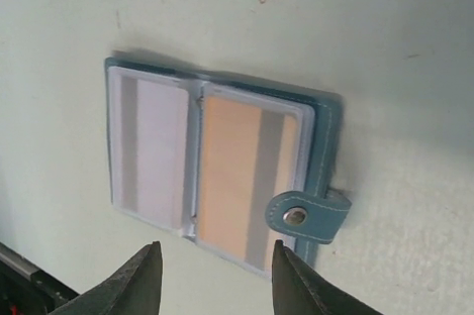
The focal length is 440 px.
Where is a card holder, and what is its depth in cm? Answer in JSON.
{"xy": [223, 140], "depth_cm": 22.5}
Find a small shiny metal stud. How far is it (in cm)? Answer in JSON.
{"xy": [295, 216], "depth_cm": 18.4}
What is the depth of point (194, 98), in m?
0.229
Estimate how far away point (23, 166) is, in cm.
39.8
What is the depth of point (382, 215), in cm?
19.4
